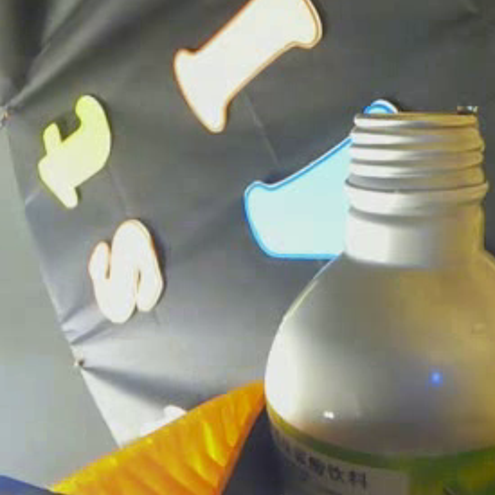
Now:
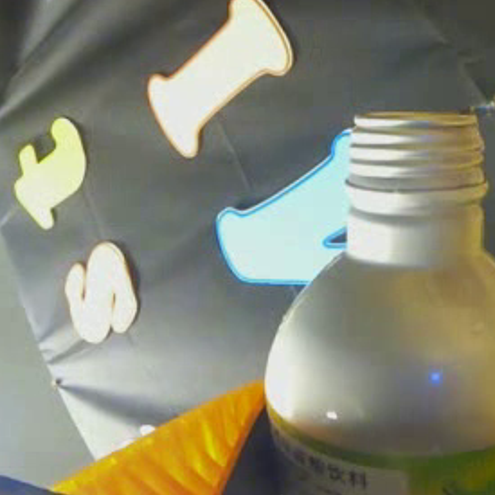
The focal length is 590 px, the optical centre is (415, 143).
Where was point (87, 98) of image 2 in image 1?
[112, 74]
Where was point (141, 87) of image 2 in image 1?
[167, 62]
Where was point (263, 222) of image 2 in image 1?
[291, 196]
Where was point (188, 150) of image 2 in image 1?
[215, 125]
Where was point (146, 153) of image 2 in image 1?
[173, 129]
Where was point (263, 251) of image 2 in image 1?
[291, 225]
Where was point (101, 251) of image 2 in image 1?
[127, 228]
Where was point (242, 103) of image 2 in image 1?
[269, 76]
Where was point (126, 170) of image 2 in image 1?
[153, 146]
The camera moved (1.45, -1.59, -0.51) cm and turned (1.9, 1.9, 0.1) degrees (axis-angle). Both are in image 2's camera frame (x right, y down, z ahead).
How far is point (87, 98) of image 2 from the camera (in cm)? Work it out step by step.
Match in image 1: (112, 74)
Lens distortion: too large to triangulate
Depth by eye ≈ 99.9 cm
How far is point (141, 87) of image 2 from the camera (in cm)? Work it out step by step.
Match in image 1: (167, 62)
Lens distortion: too large to triangulate
Depth by eye ≈ 92.4 cm
